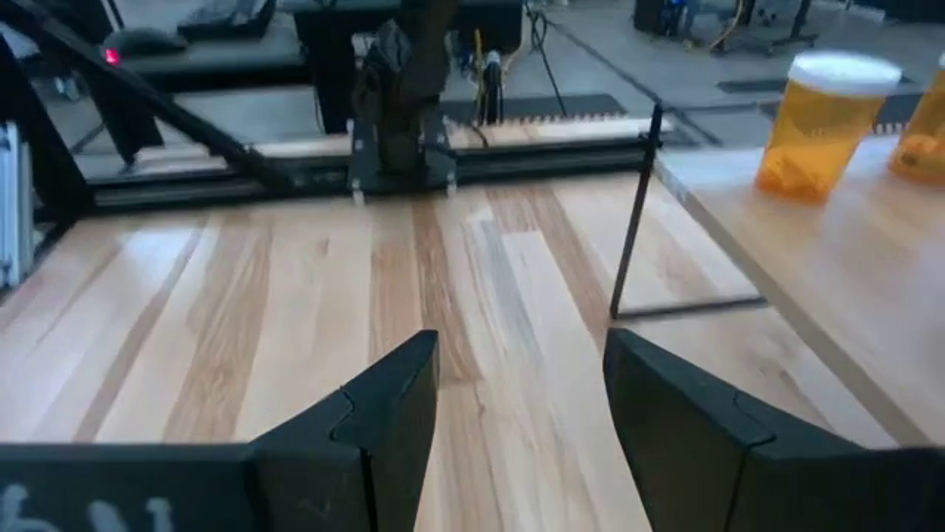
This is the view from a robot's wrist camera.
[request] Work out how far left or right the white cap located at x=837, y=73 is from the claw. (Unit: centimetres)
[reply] 15.9 cm to the right
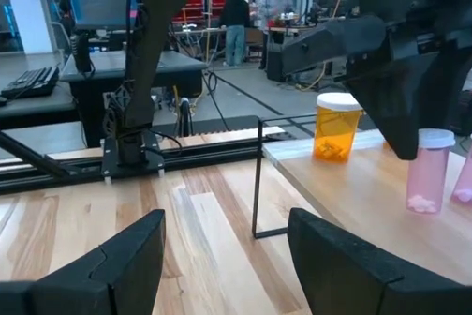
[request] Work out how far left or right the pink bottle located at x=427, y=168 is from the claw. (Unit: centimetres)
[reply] 15.9 cm to the right
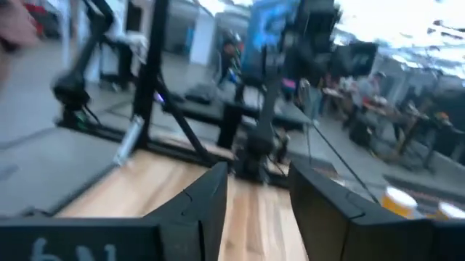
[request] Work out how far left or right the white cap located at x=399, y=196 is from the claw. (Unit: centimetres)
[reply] 27.0 cm to the right
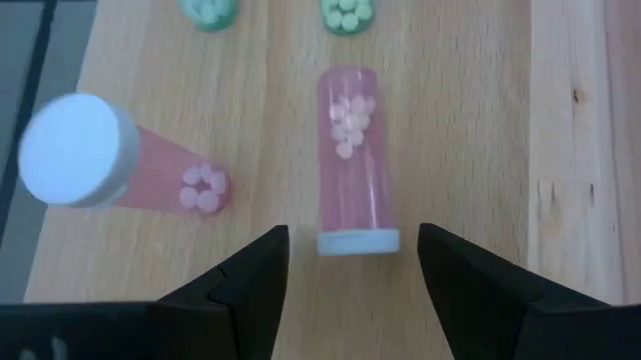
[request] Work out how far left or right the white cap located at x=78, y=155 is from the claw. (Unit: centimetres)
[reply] 6.4 cm to the left
